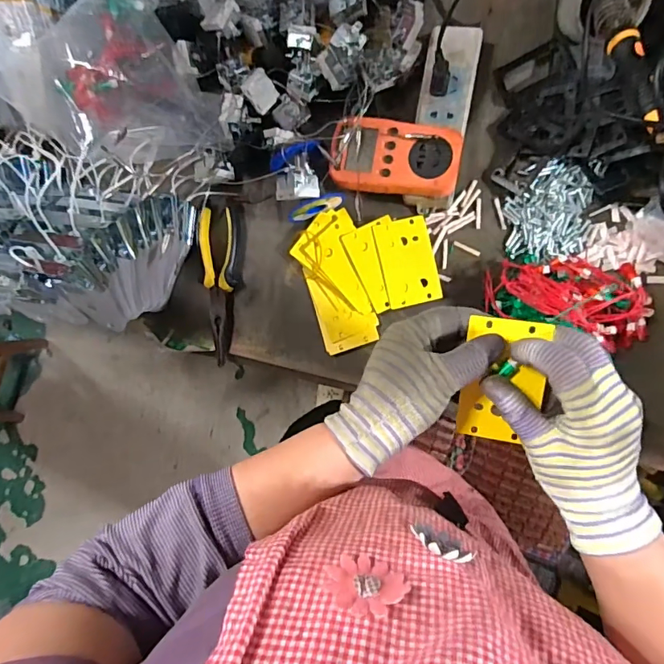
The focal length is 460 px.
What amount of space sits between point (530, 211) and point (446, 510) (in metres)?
0.32

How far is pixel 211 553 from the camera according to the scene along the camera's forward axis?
0.30 metres

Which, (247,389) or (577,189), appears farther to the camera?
(247,389)

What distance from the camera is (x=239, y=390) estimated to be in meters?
1.35

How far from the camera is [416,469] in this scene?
69.5 centimetres

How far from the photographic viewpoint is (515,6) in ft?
1.63

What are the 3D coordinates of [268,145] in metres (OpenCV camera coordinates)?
(-0.070, -0.207, 0.512)

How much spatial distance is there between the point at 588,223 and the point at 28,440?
1.64m

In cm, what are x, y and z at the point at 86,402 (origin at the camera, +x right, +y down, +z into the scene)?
(-80.0, 22.9, 149.7)

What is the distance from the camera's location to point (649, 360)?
0.50 metres

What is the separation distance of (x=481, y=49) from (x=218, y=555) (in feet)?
1.76

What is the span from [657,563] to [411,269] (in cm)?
33.1

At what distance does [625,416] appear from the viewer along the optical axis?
29.4cm

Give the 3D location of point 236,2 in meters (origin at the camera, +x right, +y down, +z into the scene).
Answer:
(-0.106, -0.365, 0.511)

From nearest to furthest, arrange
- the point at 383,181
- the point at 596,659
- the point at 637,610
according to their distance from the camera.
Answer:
the point at 596,659 → the point at 637,610 → the point at 383,181

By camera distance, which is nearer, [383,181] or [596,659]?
[596,659]

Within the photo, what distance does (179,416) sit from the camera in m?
1.40

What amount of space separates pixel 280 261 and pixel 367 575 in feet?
1.26

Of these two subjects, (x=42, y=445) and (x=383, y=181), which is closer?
(x=383, y=181)

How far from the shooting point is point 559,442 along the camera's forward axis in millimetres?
308

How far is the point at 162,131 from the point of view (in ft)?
1.61

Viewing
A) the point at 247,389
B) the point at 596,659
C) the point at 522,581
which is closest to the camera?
the point at 596,659
